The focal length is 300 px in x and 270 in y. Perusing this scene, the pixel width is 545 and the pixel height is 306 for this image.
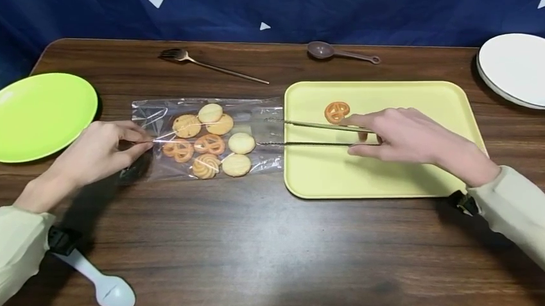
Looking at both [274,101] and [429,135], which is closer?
[429,135]

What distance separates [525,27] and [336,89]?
0.373 metres

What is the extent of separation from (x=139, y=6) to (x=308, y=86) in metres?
0.314

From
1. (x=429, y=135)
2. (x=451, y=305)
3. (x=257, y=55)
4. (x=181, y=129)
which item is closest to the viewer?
(x=429, y=135)

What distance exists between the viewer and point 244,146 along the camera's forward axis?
472 millimetres

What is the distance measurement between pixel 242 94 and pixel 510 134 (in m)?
0.449

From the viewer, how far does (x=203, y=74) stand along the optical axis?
54.1 centimetres

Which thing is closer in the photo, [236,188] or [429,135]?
[429,135]

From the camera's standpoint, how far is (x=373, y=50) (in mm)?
545

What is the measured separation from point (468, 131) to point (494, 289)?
0.783ft

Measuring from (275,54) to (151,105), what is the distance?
23.8 cm

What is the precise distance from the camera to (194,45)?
575 millimetres

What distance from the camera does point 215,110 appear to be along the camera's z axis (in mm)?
500

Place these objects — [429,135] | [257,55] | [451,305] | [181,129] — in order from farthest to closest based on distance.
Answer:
1. [257,55]
2. [181,129]
3. [451,305]
4. [429,135]

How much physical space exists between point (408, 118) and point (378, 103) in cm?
16.5

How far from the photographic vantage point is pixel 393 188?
42.6 cm

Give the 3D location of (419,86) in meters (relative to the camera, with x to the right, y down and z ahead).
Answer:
(0.259, -0.129, 0.500)

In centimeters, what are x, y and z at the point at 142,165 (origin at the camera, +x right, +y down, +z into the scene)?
(-18.9, 1.8, 46.6)

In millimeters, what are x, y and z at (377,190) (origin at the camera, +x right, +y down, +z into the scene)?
(149, 59, 427)

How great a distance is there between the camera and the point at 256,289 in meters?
0.396

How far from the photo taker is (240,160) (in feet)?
1.516

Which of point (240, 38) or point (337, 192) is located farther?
point (240, 38)

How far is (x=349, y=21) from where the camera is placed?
1.610ft
